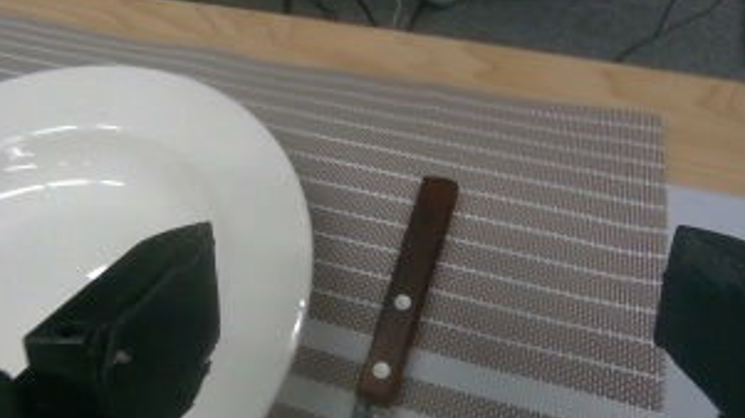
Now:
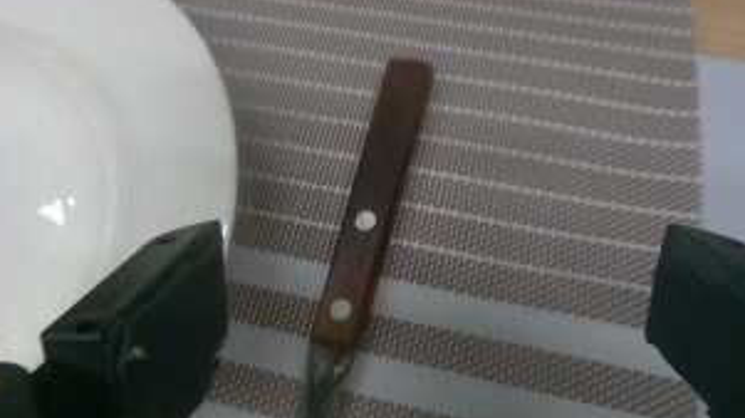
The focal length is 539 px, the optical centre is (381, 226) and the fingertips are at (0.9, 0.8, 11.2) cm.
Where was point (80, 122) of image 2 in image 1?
[189, 213]
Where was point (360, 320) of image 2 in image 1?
[395, 380]
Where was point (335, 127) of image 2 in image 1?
[380, 226]
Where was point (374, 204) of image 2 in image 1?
[410, 289]
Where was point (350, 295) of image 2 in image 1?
[388, 359]
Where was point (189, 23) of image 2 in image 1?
[271, 137]
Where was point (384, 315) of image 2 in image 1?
[413, 377]
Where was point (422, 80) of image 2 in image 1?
[450, 191]
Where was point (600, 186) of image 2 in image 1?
[587, 285]
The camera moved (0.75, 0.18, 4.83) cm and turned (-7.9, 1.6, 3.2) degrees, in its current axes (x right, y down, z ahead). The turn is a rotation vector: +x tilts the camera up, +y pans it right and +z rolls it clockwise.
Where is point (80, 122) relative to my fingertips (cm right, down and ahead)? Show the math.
Same point in image 1: (189, 213)
Lens distortion: small
Without the rotation = (189, 213) rotated by (7.9, -1.6, -3.2) degrees = (167, 149)
Shift in x = 167 − 80 = 87 px
Pixels from centre = 167 − 381 = -214 px
Depth = (focal length × move right − pixels from centre × move ahead) ÷ shift = (539 × 0.75 − (-214) × 4.83) ÷ 87 = (404.25 − (-1033.62)) ÷ 87 = 1437.87 ÷ 87 = 16.5 cm
Right of the camera = (x − centre x) × depth ÷ focal length = (80 − 381) × 16.5 ÷ 539 = -9.2 cm
Down from the camera = (y − centre y) × depth ÷ focal length = (122 − 226) × 16.5 ÷ 539 = -3.2 cm
Offset = (right, down, depth) − fingertips = (-9.2, -3.2, 16.5) − (0.9, 0.8, 11.2) = (-10.1, -4.0, 5.3) cm
Is that point where the fingertips would close? no
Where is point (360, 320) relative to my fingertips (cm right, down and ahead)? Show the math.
Same point in image 1: (395, 380)
Lens distortion: small
Without the rotation = (395, 380) rotated by (7.9, -1.6, -3.2) degrees = (386, 302)
Shift in x = 386 − 360 = 26 px
Pixels from centre = 386 − 381 = 5 px
Depth = (focal length × move right − pixels from centre × move ahead) ÷ shift = (539 × 0.75 − 5 × 4.83) ÷ 26 = (404.25 − 24.15) ÷ 26 = 380.1 ÷ 26 = 14.6 cm
Right of the camera = (x − centre x) × depth ÷ focal length = (360 − 381) × 14.6 ÷ 539 = -0.6 cm
Down from the camera = (y − centre y) × depth ÷ focal length = (320 − 226) × 14.6 ÷ 539 = 2.5 cm
Offset = (right, down, depth) − fingertips = (-0.6, 2.5, 14.6) − (0.9, 0.8, 11.2) = (-1.5, 1.7, 3.4) cm
Is that point where the fingertips would close? no
